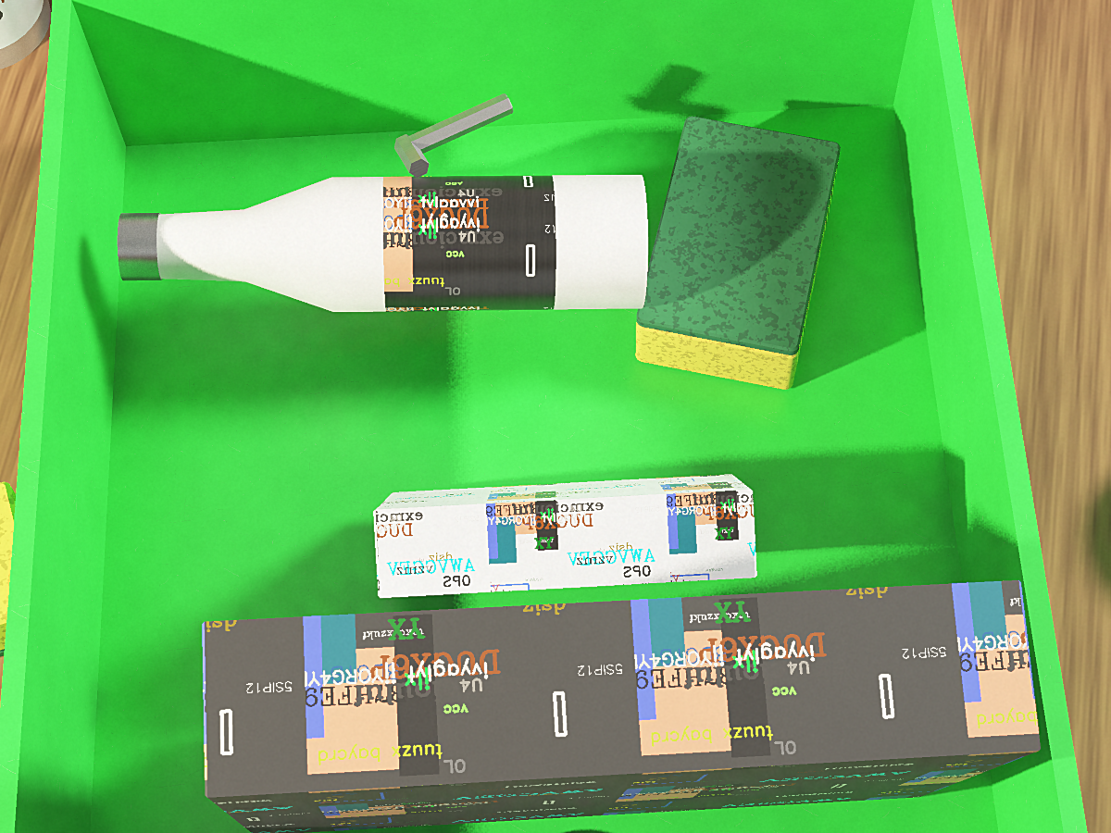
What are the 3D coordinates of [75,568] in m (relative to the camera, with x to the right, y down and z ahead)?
(-0.204, 0.065, 0.892)

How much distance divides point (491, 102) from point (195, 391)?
195 millimetres

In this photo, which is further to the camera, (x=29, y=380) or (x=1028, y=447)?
(x=1028, y=447)

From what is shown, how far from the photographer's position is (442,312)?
3.283ft

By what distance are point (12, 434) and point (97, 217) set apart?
10.9 centimetres

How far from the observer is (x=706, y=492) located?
2.785 ft

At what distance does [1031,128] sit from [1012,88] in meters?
0.03

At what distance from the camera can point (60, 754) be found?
849mm

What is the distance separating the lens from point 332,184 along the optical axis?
0.92 meters

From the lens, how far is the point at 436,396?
98.1 cm

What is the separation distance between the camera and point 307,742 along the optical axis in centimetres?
70.0

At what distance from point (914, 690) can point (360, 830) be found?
0.922 feet

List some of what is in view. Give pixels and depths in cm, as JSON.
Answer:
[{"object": "hex key", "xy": [448, 132], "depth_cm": 93.9}, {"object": "bottle", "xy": [415, 243], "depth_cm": 91.0}]

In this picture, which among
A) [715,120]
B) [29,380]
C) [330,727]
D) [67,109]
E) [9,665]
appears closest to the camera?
[330,727]

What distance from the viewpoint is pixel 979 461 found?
2.890 feet

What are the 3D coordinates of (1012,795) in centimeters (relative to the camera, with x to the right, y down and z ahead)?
(18.5, 15.3, 85.0)

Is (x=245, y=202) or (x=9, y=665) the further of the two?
(x=245, y=202)

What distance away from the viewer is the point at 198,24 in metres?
0.96
